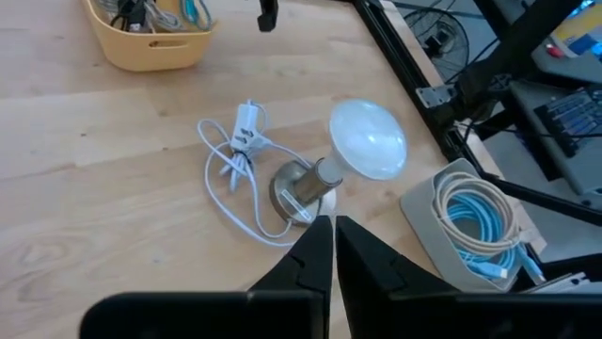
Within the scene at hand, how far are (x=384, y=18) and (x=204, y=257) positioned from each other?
725 mm

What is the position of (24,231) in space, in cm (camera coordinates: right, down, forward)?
(-26.4, 5.6, 28.6)

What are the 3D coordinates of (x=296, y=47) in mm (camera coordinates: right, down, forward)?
(-13, -241, 588)

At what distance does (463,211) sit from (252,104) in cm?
40.7

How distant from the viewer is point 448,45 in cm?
202.8

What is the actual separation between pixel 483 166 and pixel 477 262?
1.053 feet

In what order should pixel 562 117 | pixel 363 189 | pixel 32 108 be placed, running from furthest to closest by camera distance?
pixel 562 117 → pixel 363 189 → pixel 32 108

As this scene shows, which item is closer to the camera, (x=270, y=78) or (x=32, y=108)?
(x=32, y=108)

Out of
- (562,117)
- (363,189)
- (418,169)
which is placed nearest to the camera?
(363,189)

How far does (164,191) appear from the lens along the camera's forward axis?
1.185 ft

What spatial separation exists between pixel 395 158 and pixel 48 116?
1.259 ft

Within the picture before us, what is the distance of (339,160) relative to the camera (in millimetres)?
300

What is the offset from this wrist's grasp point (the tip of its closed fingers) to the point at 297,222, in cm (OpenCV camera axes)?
(-1.8, 4.9, 30.5)

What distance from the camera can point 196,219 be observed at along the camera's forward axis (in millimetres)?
364

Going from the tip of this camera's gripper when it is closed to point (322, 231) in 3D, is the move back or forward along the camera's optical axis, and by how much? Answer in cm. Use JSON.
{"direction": "back", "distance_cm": 1.9}

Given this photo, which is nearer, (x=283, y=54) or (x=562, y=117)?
(x=283, y=54)

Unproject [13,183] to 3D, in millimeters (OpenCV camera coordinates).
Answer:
(-285, 11, 297)

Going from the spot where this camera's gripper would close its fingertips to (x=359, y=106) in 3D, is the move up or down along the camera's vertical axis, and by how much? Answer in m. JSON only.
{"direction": "up", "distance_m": 0.089}

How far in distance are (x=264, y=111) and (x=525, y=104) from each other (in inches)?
31.02

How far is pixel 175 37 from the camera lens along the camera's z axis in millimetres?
369

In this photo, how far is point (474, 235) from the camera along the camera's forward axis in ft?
1.753

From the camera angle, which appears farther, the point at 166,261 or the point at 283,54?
the point at 283,54

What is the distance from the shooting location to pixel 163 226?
345mm

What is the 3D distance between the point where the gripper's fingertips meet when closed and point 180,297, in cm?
7.8

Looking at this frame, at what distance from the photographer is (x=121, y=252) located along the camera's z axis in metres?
0.315

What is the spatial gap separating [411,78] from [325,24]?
0.233m

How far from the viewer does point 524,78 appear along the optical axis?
884mm
